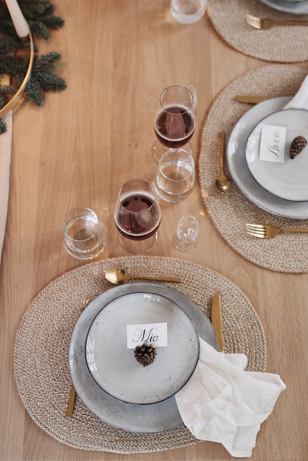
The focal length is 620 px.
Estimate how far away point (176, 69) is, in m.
1.360
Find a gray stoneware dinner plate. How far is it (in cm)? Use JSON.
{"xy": [105, 401], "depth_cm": 106.2}
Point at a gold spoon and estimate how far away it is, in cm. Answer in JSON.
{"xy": [126, 277], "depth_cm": 114.3}
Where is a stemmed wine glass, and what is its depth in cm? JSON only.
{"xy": [174, 120], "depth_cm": 116.0}
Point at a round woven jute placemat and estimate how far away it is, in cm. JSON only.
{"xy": [56, 337], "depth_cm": 112.2}
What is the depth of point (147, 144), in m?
1.286
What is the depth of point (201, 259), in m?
1.186
